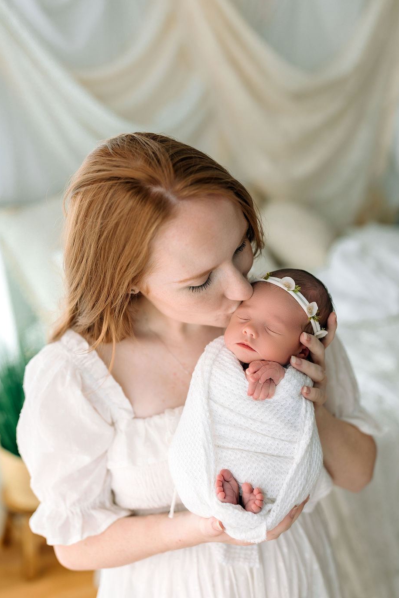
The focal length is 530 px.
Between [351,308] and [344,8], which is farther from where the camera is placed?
[344,8]

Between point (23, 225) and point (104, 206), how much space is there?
1293mm

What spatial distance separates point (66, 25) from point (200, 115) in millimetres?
722

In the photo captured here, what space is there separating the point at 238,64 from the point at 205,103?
0.24 meters

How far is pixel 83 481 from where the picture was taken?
3.14ft

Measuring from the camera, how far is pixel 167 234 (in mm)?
848

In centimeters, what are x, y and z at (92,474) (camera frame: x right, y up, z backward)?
(-20, -33, -97)

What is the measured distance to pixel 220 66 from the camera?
2.46 meters

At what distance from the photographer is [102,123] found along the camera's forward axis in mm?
2139

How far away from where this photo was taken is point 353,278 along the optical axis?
2405 millimetres

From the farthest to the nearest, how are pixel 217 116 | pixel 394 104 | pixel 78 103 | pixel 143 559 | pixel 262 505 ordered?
1. pixel 394 104
2. pixel 217 116
3. pixel 78 103
4. pixel 143 559
5. pixel 262 505

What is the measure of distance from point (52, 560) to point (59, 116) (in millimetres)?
1817

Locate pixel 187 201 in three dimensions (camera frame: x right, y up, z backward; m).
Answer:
(-0.02, 0.16, -0.84)

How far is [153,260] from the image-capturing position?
0.87 meters

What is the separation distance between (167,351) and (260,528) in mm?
406

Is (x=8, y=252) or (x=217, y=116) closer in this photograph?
(x=8, y=252)

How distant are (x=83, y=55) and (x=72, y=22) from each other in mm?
124

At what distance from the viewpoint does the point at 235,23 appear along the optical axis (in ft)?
7.87

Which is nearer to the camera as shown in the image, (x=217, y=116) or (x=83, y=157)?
(x=83, y=157)

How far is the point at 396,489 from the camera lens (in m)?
1.72

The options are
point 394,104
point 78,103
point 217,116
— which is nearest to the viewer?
point 78,103

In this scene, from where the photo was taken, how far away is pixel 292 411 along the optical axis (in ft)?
2.84

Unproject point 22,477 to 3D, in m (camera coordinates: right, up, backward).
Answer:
(-0.67, -0.67, -1.97)
